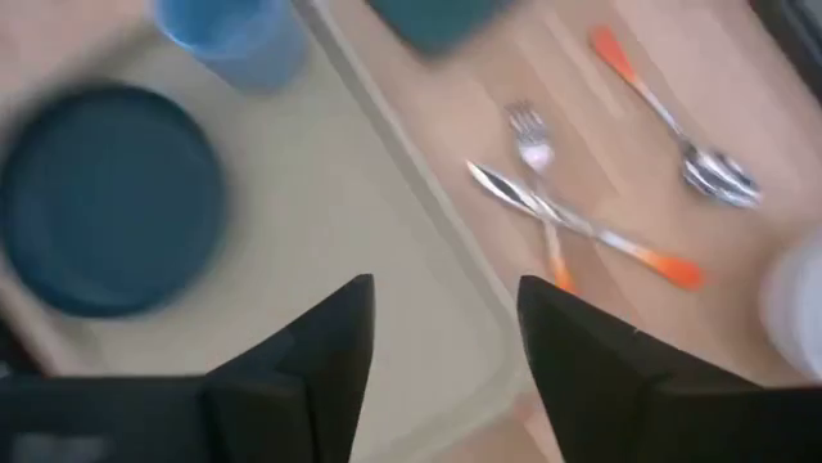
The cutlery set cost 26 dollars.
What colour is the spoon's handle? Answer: Orange
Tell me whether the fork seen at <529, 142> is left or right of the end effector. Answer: right
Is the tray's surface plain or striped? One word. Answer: Plain
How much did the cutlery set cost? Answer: 26 dollars
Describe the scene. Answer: A pale tray holding a dark teal plate and a blue cup sits on a light brown surface. Beside it are a knife lying across a fork, and a separate spoon, all with orange handles. Two black gripper fingers reach in from the bottom of the view.
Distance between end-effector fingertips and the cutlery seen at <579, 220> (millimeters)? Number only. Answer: 291
